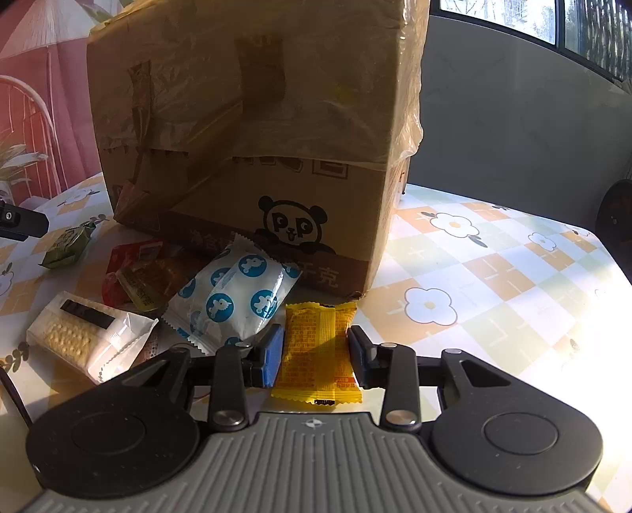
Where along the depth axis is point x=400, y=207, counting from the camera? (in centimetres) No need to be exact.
33 cm
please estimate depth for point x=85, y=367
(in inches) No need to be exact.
5 in
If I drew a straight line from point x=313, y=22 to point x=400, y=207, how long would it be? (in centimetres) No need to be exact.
25 cm
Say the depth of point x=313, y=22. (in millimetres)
108 mm
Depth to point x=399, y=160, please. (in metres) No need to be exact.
0.16 m
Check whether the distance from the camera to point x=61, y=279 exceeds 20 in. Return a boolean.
false
